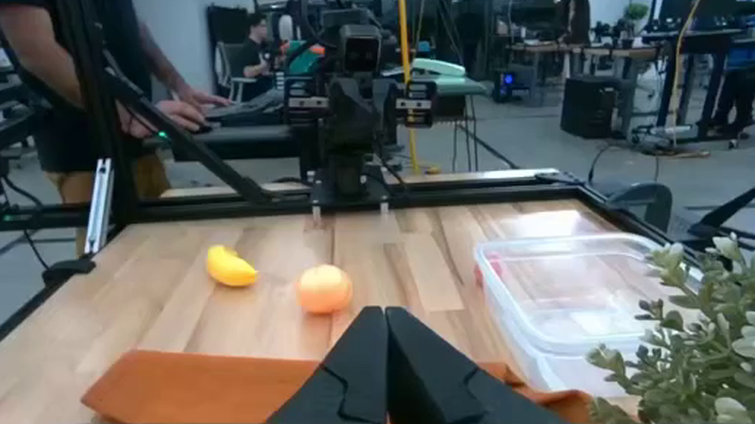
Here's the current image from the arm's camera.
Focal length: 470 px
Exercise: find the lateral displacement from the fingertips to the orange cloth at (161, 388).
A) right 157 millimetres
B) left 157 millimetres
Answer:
B
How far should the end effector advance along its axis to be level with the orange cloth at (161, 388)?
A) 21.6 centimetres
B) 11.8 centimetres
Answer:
A
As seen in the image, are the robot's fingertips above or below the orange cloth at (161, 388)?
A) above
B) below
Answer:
A
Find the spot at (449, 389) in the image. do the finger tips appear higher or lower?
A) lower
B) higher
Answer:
B
